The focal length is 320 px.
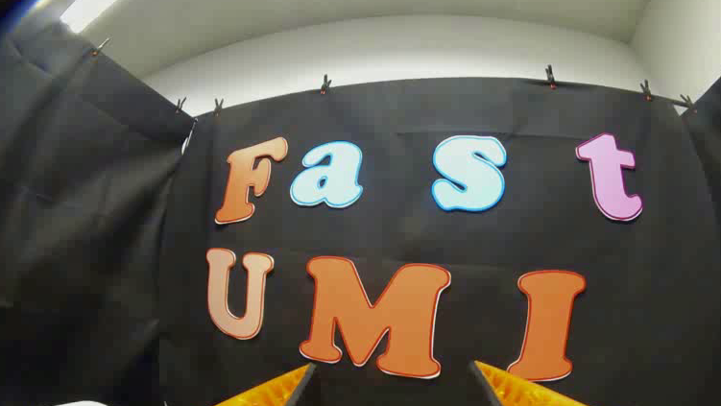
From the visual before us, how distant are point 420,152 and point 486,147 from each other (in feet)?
0.621

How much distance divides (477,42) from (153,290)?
1.918m

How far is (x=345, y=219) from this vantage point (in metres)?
0.843

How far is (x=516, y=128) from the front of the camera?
31.19 inches

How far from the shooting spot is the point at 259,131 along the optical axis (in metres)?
1.144

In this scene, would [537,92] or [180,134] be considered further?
[180,134]

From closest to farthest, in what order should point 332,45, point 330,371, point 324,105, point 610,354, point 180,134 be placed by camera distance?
point 610,354 < point 330,371 < point 324,105 < point 180,134 < point 332,45

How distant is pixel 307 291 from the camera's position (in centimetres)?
79.0

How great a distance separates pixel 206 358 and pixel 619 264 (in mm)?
1305

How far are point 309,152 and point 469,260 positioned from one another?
0.632 metres

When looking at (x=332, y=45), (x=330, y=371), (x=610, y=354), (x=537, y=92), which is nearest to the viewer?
(x=610, y=354)

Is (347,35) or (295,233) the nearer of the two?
(295,233)

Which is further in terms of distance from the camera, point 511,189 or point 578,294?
point 511,189

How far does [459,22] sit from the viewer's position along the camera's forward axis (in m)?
1.349

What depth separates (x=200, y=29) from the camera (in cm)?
161.3

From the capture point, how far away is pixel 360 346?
2.234 feet

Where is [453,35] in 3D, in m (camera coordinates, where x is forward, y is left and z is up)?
(1.291, -0.436, 0.981)

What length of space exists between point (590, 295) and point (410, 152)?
2.141 feet

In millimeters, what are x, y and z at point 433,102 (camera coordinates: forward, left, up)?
(923, -226, 373)

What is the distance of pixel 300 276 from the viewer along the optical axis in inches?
32.14

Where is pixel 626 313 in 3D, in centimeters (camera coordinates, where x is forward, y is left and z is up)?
(48.4, -63.4, -28.5)

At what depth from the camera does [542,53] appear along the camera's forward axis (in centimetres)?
114.4

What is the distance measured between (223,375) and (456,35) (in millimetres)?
1933
